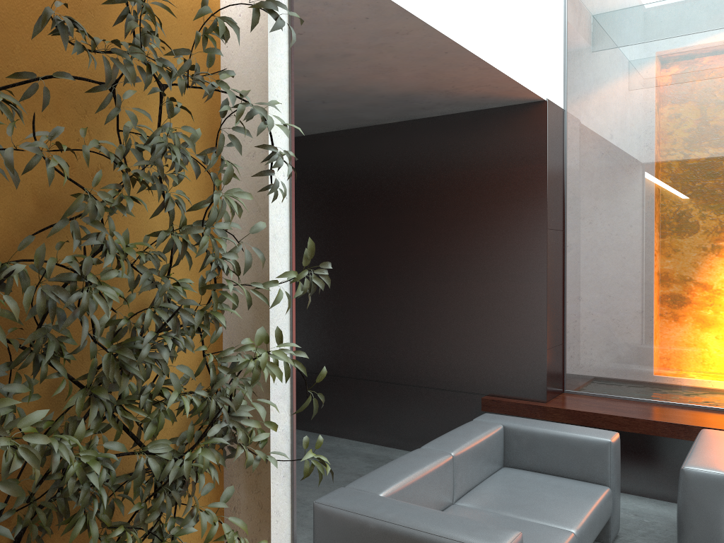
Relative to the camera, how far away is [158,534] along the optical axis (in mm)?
1899

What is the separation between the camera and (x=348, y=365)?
6.07 meters

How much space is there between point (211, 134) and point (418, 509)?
178 centimetres

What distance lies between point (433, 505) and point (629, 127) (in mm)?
3448

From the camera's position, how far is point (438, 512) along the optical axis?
2.69 m

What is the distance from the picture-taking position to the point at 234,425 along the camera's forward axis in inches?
79.5

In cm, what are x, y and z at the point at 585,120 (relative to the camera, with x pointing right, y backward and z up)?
(186, -524, 126)

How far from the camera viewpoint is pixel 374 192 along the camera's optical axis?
5.86m

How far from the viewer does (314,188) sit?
626 cm

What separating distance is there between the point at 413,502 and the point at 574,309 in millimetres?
2809

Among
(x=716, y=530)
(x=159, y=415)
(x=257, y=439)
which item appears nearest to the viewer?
(x=159, y=415)

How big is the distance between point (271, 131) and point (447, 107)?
312 cm

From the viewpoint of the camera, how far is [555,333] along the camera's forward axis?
5.17m

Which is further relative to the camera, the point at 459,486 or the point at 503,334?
the point at 503,334

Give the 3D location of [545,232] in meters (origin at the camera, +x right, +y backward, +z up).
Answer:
(1.45, -4.96, 0.31)

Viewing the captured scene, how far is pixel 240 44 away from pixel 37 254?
1.16 metres

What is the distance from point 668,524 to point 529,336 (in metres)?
1.61

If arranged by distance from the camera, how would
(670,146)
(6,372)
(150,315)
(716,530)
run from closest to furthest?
(6,372) → (150,315) → (716,530) → (670,146)

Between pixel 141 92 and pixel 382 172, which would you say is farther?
pixel 382 172

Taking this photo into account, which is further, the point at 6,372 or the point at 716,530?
the point at 716,530

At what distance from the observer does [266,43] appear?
2.32 meters

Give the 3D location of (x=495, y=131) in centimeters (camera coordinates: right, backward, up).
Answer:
(111, -518, 115)

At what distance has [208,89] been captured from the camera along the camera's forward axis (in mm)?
1988
